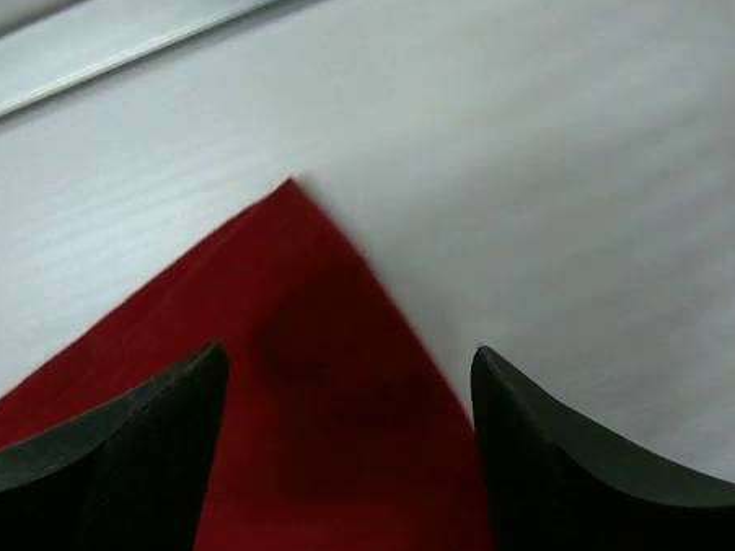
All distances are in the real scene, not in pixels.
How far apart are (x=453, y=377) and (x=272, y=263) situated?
2.13 inches

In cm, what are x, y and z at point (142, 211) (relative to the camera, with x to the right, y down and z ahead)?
(-5.9, -1.7, 16.7)

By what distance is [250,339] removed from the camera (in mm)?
164

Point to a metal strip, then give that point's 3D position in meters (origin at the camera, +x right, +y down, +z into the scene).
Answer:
(163, 7), at (-0.053, -0.070, 0.166)

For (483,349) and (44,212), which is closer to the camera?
(483,349)

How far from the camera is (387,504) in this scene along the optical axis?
0.536 ft

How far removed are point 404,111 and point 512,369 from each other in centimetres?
7.0

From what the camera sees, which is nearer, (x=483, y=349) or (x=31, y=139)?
(x=483, y=349)

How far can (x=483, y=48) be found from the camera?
158 mm

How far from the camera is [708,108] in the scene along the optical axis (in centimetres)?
15.3

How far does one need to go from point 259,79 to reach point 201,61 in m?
0.016

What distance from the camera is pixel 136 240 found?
16.8cm

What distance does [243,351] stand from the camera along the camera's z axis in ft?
0.541

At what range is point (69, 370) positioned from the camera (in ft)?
0.552

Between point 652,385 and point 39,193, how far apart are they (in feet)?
0.544

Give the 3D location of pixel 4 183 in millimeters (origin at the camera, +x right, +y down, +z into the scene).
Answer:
(-98, -25, 171)

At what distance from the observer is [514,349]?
15.9cm
